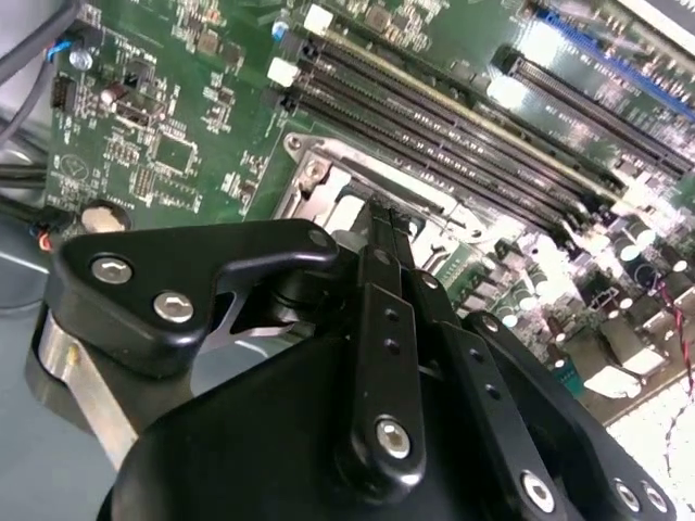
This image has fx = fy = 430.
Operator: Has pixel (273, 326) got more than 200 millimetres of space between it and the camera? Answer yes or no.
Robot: no
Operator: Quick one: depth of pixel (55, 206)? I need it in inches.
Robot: 8.1 inches
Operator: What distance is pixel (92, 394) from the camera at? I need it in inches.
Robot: 2.8 inches
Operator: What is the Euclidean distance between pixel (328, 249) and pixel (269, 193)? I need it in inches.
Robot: 3.7 inches
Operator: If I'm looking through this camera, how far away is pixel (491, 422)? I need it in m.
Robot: 0.073 metres
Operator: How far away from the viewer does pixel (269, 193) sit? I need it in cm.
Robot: 19.6 centimetres
